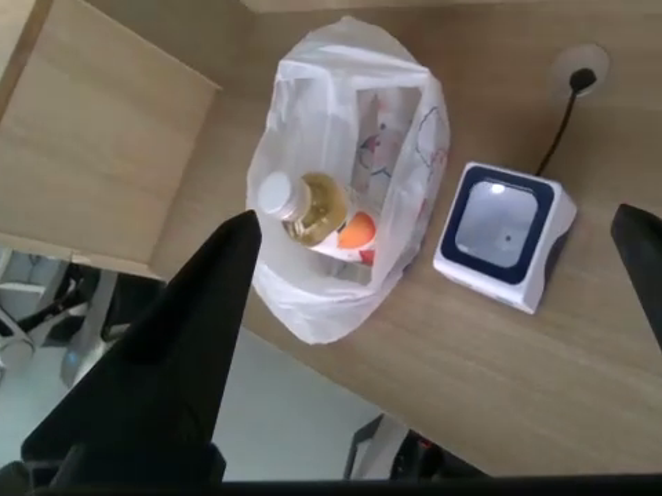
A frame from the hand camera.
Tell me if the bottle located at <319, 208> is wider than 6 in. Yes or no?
No.
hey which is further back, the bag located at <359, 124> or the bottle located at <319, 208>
bag
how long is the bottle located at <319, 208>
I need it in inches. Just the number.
4.6
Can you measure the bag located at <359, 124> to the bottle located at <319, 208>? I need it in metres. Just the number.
0.197
